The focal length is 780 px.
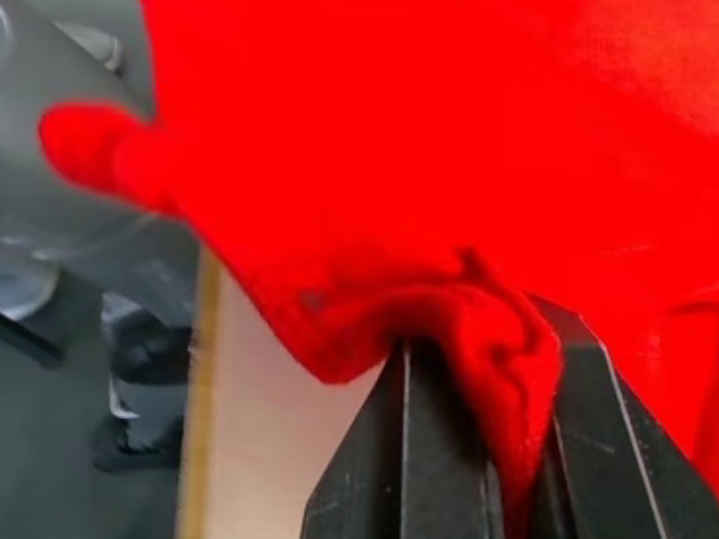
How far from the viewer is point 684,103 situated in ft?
0.668

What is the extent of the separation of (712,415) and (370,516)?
134mm

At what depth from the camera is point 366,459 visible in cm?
6.5

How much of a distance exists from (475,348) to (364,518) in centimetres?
1.8

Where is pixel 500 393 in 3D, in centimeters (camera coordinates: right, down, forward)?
(1.2, 1.1, 6.6)

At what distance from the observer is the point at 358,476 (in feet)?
0.211

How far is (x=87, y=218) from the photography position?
0.415 metres

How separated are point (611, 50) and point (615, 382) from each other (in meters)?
0.163

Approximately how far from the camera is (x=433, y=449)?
6.4cm

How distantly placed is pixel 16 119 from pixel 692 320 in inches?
11.91

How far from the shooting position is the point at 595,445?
0.208 feet

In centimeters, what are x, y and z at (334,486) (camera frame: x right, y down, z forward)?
(-0.2, 1.8, 6.5)

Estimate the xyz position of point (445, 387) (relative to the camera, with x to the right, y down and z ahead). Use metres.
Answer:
(0.008, 0.011, 0.069)

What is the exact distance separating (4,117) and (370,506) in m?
0.340

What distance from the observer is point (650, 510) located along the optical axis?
5.9cm

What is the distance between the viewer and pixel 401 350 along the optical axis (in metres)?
0.072

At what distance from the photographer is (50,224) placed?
41.2 centimetres

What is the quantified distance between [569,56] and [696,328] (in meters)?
0.081
